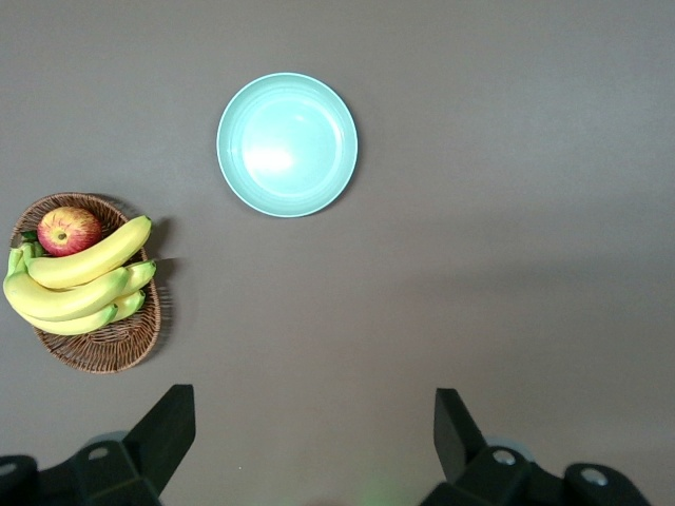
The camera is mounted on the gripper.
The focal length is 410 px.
> Before I do anything, I need to know how wide the plate at (287, 144) is.
A. 124 mm
B. 77 mm
C. 199 mm
C. 199 mm
> Which lies at the greater depth: the brown wicker basket at (113, 348) or the red-yellow apple at (69, 229)?
A. the brown wicker basket
B. the red-yellow apple
A. the brown wicker basket
